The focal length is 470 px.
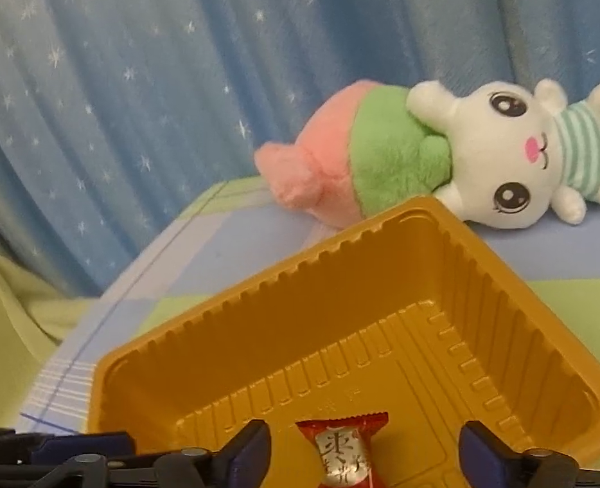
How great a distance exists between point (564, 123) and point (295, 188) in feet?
0.732

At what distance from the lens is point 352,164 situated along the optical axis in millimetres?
383

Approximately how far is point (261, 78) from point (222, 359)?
470mm

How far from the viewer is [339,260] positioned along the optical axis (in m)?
0.321

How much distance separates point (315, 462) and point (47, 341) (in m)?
1.147

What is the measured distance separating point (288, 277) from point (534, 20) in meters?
0.409

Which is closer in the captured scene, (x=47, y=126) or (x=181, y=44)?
(x=181, y=44)

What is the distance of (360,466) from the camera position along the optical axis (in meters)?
0.221

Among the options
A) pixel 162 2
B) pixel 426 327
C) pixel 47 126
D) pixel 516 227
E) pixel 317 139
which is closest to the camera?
pixel 426 327

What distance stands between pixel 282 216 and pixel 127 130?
17.50 inches

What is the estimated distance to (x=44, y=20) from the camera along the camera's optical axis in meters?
0.720

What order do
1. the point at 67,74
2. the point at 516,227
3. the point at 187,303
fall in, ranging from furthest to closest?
the point at 67,74
the point at 187,303
the point at 516,227

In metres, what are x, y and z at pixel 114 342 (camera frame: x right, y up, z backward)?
(-0.200, -0.097, -0.478)

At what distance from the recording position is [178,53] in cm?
68.7

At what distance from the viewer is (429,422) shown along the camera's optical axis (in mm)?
255

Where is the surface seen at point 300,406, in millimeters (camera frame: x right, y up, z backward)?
(-1, -106, -306)

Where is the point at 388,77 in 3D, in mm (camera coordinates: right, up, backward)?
(119, 241, -656)

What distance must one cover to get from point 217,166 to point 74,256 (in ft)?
1.969

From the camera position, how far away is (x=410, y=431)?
0.256 meters

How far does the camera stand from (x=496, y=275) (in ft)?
0.778

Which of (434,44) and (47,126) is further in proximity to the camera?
(47,126)

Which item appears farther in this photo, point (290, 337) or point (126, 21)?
point (126, 21)

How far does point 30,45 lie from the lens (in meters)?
0.760
